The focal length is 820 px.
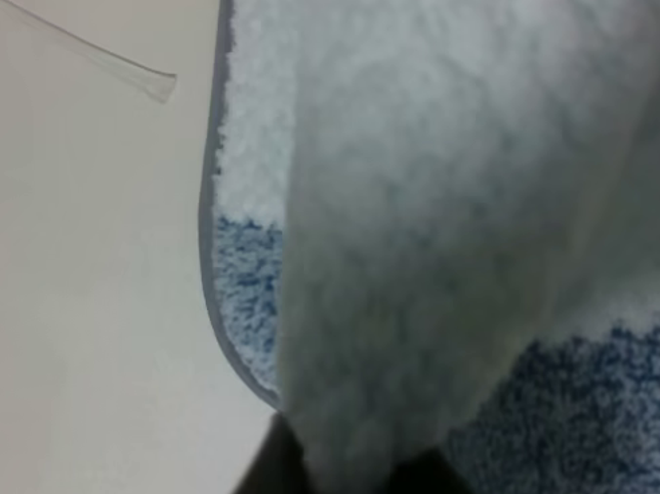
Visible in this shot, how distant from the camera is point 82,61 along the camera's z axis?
22.5cm

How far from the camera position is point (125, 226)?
233 mm

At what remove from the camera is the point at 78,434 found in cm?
25.5

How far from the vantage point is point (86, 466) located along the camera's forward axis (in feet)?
0.843

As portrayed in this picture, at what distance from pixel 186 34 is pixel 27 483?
156mm

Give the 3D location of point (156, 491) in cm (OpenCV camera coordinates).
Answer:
(-5.4, 7.6, 25.1)

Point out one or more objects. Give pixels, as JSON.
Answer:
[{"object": "grey hem", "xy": [210, 254]}, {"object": "thin clear plastic strip", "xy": [55, 36]}, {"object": "cloth", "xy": [438, 214]}]

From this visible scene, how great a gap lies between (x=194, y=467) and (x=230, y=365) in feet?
0.123

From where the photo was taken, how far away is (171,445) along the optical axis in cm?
24.5

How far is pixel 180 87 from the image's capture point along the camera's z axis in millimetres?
217

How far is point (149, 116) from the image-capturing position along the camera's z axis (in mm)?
222

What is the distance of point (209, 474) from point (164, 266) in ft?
0.212

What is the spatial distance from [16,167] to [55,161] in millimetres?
14

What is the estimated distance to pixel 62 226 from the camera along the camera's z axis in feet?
0.786

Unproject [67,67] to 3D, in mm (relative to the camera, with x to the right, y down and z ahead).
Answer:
(-73, -50, 227)
